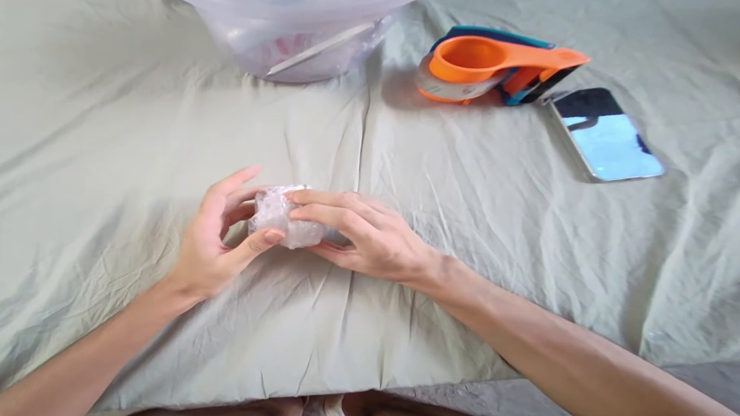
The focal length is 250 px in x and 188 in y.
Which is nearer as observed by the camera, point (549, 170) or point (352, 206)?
point (352, 206)

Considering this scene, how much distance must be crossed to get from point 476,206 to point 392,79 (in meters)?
0.25

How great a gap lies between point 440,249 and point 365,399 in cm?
44.4

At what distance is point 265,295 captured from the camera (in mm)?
226

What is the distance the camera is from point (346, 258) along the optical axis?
223mm

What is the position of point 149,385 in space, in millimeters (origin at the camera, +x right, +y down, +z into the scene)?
(-194, 219, 153)

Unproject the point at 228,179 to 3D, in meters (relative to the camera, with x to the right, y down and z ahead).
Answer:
(-0.108, -0.033, 0.176)

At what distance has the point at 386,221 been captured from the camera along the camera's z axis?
202 mm

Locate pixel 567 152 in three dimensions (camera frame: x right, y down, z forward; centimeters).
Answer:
(21.8, -8.3, 41.5)

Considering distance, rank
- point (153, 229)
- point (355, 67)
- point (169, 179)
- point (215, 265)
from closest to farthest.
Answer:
1. point (215, 265)
2. point (153, 229)
3. point (169, 179)
4. point (355, 67)

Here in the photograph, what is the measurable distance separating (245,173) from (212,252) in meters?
0.09

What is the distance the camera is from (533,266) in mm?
338

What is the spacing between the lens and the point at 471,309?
249 mm

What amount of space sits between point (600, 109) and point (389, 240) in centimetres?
39.3

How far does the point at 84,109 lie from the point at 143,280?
31.9 centimetres

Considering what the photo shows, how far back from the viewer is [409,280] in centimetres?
23.8

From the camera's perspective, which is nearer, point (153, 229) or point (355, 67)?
point (153, 229)

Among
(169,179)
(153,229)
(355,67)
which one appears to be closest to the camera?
(153,229)

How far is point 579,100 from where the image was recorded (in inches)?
17.30

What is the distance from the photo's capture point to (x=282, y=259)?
24.7cm

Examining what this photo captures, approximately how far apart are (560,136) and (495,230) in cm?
18.9

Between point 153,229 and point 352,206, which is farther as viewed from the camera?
point 153,229

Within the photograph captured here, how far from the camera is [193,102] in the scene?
29.9cm
